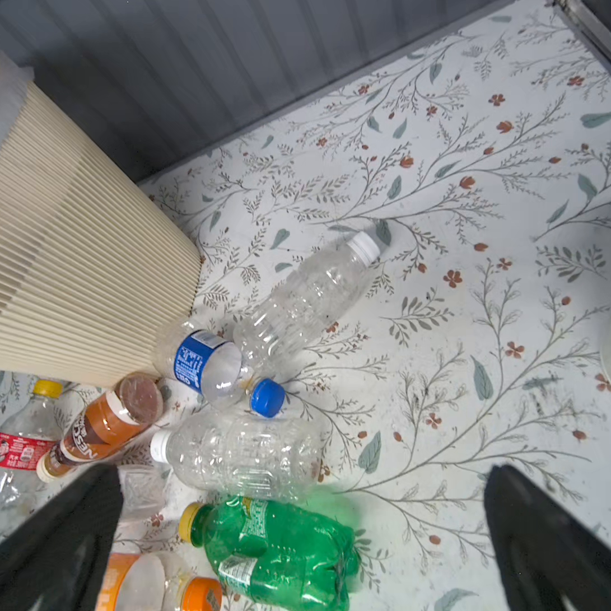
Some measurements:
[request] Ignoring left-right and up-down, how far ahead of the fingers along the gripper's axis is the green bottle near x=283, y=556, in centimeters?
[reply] 9.9 centimeters
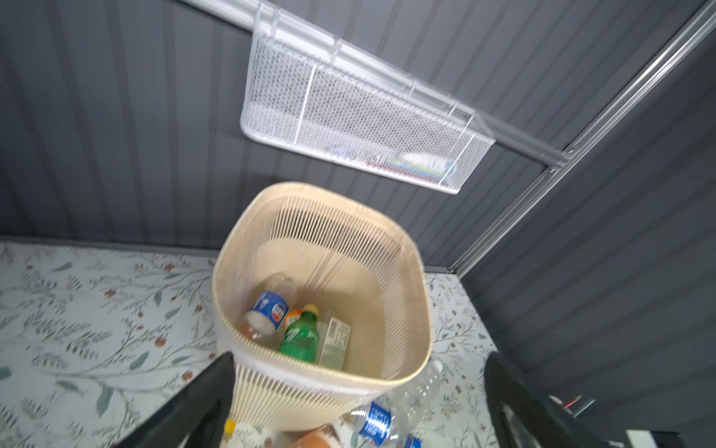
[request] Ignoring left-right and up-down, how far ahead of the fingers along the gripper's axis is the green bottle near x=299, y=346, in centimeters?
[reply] 22.5 centimeters
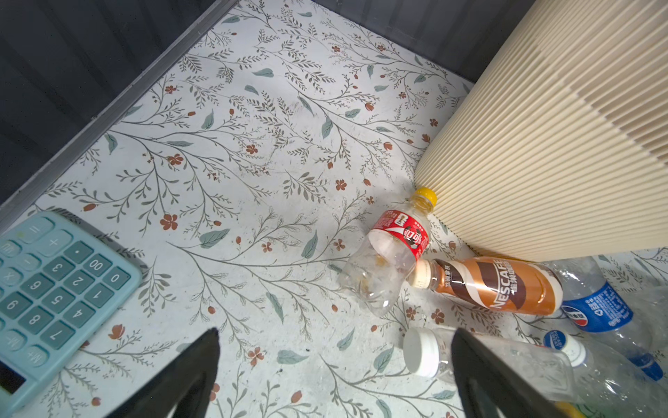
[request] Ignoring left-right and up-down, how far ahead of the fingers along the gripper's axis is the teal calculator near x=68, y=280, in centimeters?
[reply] 10.2 centimeters
